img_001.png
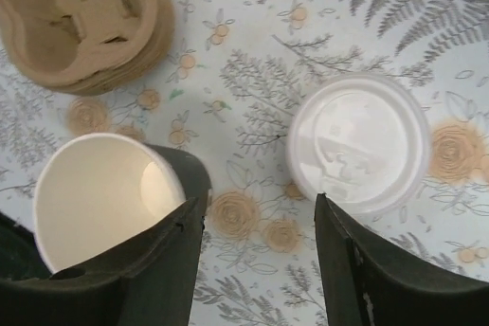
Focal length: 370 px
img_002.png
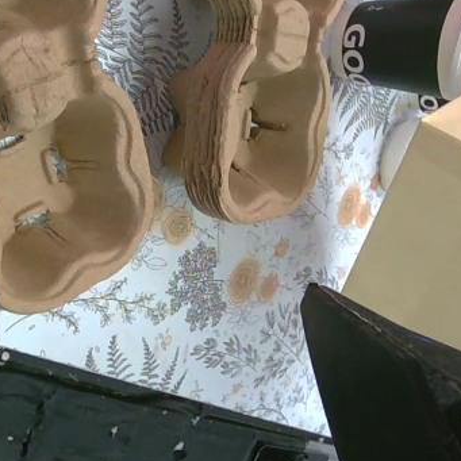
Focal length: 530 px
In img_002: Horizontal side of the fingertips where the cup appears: right
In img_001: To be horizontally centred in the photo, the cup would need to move right.
